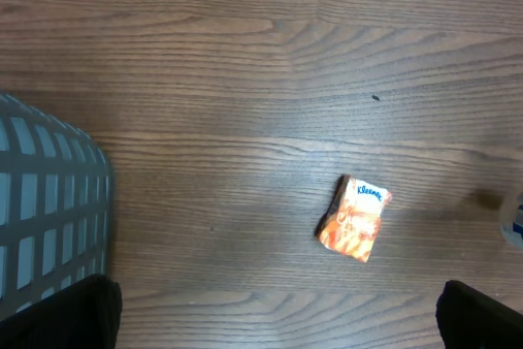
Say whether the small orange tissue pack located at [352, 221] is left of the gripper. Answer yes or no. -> no
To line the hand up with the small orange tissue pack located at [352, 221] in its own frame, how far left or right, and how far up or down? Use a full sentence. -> The sideways and vertical offset from the gripper's axis to the small orange tissue pack located at [352, 221] is 7 centimeters right and 11 centimeters down.
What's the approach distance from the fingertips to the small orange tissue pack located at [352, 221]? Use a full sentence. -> Ignoring sideways offset, the small orange tissue pack located at [352, 221] is ahead of the fingertips along the gripper's pointing direction by 20 centimeters.
